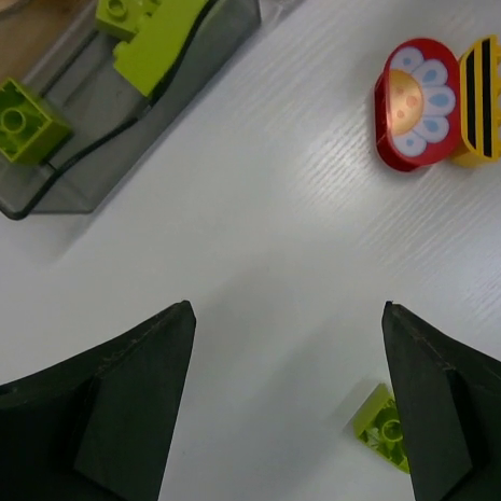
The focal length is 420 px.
If the lime-green lego seen at [17, 121] and the lime green lego seen at [144, 58] swapped places, on which side of the lime green lego seen at [144, 58] would the lime-green lego seen at [17, 121] then be in the image, right or left?
1. left
2. right
Answer:
2. right
Coming at the lime green lego seen at [144, 58] from the side opposite the lime-green lego seen at [17, 121]: is that the left or right in the camera image?
1. left
2. right
Answer:
2. right
